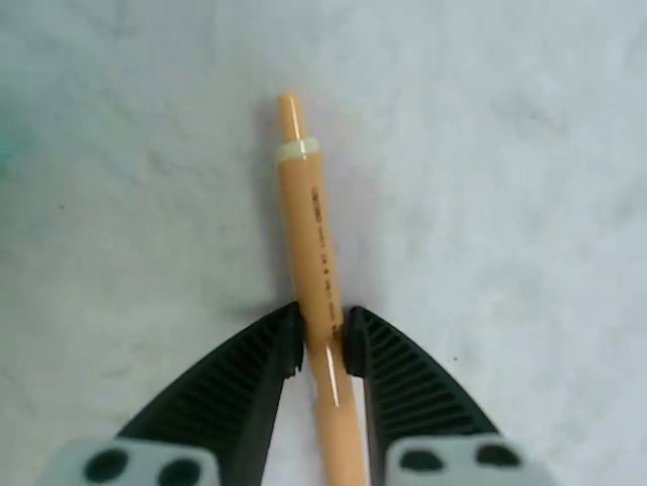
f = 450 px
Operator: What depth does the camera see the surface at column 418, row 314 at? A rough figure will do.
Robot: I'd say 5 in.
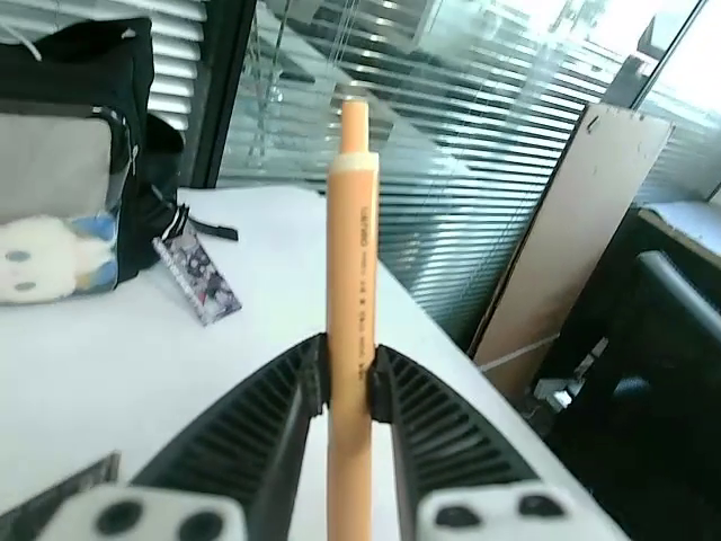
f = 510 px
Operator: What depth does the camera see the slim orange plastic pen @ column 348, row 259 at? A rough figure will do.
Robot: I'd say 5 in.
